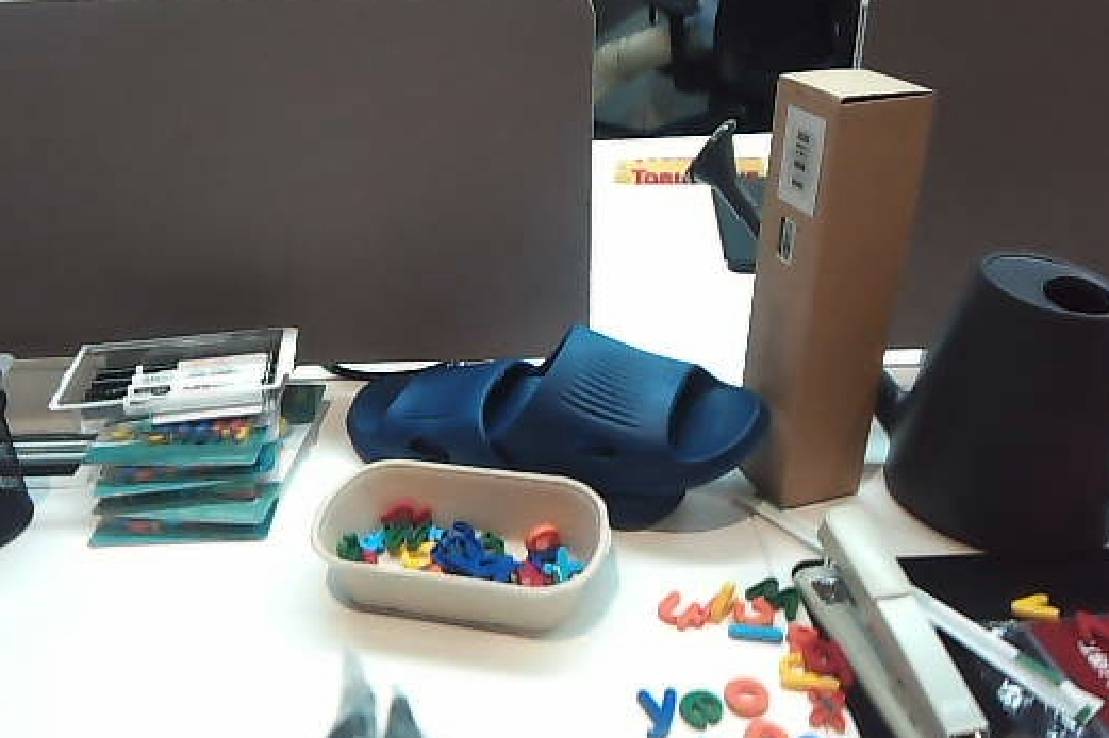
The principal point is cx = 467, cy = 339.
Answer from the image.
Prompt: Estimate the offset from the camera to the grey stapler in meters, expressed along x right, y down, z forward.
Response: (0.223, 0.146, 0.552)

